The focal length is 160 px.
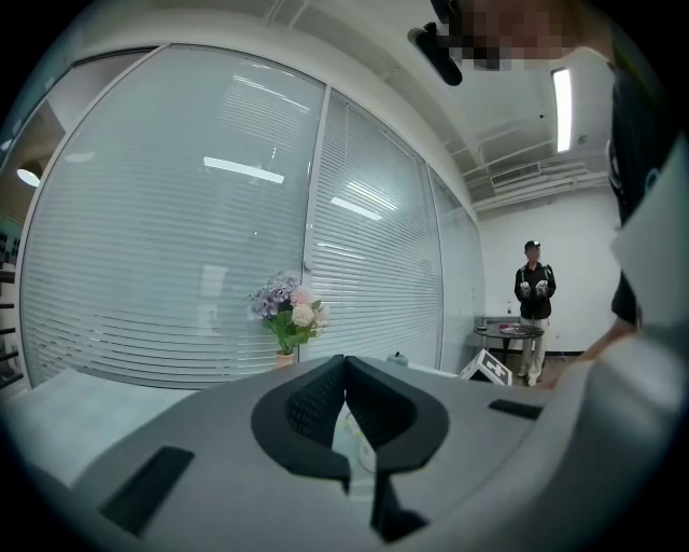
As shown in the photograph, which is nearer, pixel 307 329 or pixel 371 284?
pixel 307 329

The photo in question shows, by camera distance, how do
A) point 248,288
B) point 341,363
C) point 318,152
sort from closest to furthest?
point 341,363, point 248,288, point 318,152

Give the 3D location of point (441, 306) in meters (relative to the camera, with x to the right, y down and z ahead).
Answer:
(0.766, 0.249, 1.126)

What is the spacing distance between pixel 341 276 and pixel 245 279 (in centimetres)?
33.4

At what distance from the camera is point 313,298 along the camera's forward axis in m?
0.365

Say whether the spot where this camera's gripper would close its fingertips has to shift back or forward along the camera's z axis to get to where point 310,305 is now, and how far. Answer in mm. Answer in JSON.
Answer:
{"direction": "forward", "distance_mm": 237}

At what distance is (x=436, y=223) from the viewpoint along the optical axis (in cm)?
120.9

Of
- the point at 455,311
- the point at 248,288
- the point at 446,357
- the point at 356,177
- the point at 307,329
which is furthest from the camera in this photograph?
the point at 455,311

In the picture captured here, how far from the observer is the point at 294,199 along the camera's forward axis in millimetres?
535

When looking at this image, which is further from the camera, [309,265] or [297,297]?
[309,265]

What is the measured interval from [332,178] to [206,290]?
2.050 ft

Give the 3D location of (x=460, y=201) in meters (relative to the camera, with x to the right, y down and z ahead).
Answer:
(1.590, -0.993, 1.803)

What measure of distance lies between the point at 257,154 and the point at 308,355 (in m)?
0.720

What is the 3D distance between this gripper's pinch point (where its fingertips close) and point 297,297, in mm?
255

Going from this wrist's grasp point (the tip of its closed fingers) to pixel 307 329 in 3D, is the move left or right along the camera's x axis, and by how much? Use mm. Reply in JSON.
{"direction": "left", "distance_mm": 84}

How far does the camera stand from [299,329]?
341 mm

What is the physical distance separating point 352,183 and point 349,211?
16.0 centimetres

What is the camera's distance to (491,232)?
2.333 metres

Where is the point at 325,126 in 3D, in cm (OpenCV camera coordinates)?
(-8.5, -74.8, 65.0)

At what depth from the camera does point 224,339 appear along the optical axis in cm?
37.8

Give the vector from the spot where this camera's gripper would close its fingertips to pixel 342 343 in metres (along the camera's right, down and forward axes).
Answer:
(-0.007, 0.210, 0.482)

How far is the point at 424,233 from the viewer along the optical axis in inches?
41.57

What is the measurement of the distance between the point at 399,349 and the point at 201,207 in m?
1.015

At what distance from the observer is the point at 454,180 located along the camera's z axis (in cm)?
182.1

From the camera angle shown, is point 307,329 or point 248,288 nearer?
point 307,329

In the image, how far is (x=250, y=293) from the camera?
436 millimetres

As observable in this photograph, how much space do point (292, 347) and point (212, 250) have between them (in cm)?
34.5
